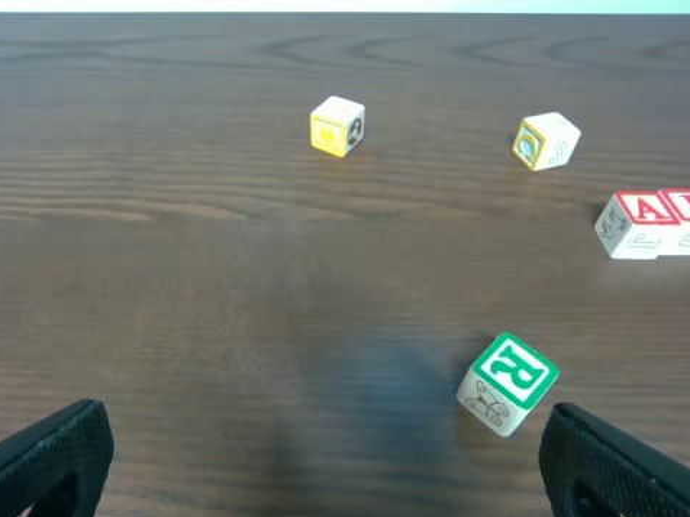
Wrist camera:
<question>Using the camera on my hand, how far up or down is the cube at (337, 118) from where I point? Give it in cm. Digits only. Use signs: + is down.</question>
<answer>-1.6</answer>
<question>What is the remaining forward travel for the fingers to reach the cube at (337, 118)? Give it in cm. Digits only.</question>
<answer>28.1</answer>
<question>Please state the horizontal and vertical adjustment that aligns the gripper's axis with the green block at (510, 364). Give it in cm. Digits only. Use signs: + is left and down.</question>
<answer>[-8.5, 6.1]</answer>
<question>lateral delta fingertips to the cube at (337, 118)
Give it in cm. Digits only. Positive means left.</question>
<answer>-1.0</answer>
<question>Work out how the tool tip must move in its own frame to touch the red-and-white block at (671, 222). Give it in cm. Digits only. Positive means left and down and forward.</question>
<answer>[-20.5, 2.7, 18.6]</answer>
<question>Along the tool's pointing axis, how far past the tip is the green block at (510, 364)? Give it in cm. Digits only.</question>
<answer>9.8</answer>
